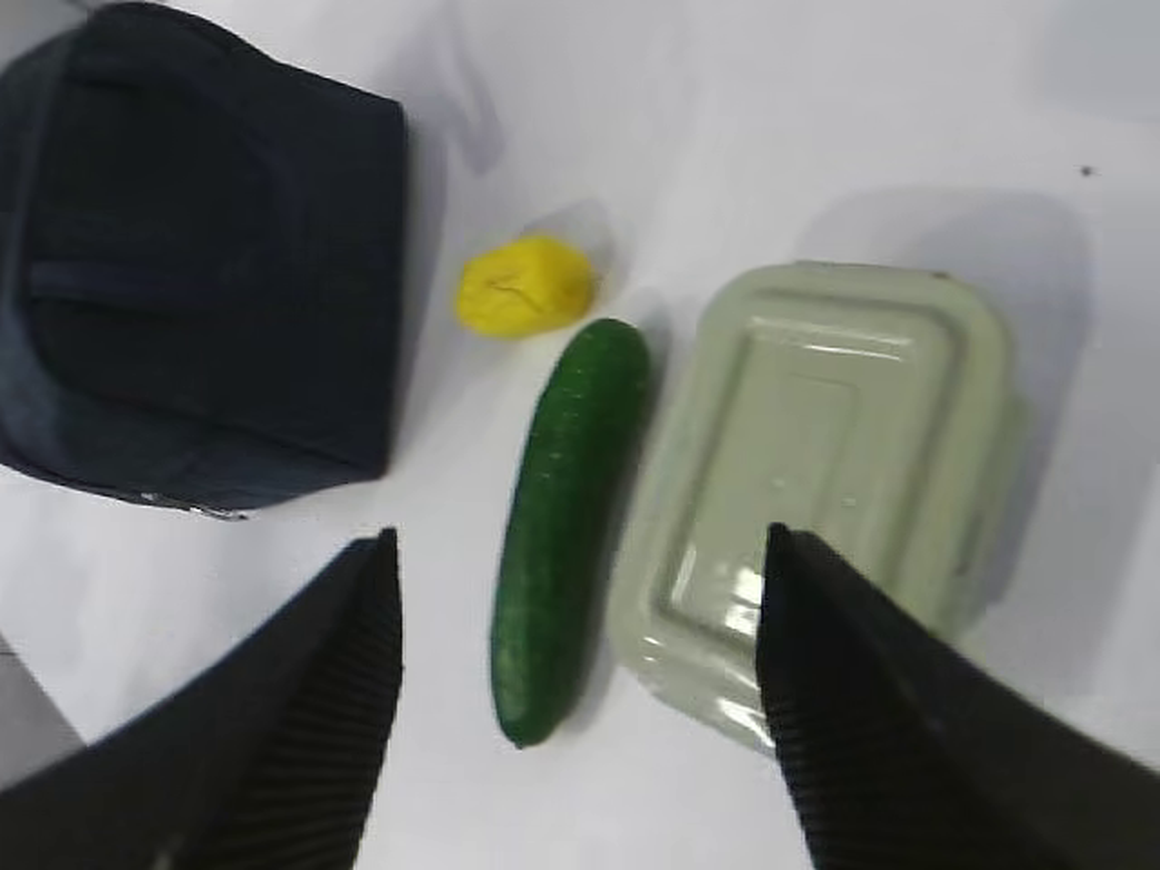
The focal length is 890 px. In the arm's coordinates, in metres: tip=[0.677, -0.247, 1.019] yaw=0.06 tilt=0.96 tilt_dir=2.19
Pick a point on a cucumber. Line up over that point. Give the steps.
Cucumber: at (566, 517)
Where the gripper would land: (970, 655)
Gap right in the image ~ -0.137 m
Gap up in the image ~ 0.057 m
Image right, in the arm's axes = (cos(yaw), sin(yaw)) = (cos(0.06), sin(0.06)) = (0.998, 0.060)
Image up, in the arm's axes = (-sin(yaw), cos(yaw)) = (-0.060, 0.998)
Move = gap right * image right + gap up * image up = -0.137 * (0.998, 0.060) + 0.057 * (-0.060, 0.998) = (-0.140, 0.049) m
New position = tip + move = (0.677, -0.247) + (-0.140, 0.049) = (0.537, -0.198) m
Distance to move = sqrt((-0.140)**2 + 0.049**2) = 0.148 m
Lined up already (within 0.02 m)? 0.148 >= 0.02, so no
